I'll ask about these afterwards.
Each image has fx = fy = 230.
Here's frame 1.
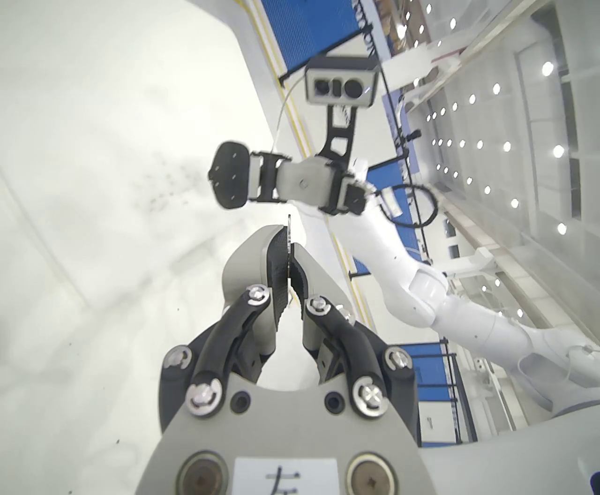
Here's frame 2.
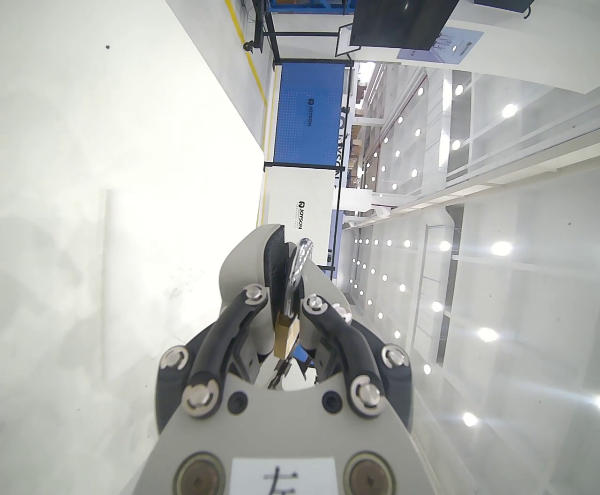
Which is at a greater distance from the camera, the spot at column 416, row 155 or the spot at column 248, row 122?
It would be the spot at column 416, row 155.
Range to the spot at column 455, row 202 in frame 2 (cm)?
I'd say 461 cm.
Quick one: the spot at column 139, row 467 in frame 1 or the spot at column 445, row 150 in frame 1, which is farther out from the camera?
The spot at column 445, row 150 in frame 1 is the more distant one.
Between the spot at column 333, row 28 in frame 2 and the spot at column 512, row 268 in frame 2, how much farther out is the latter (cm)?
94 cm.
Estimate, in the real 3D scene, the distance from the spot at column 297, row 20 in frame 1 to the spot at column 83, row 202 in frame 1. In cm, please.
I get 331 cm.
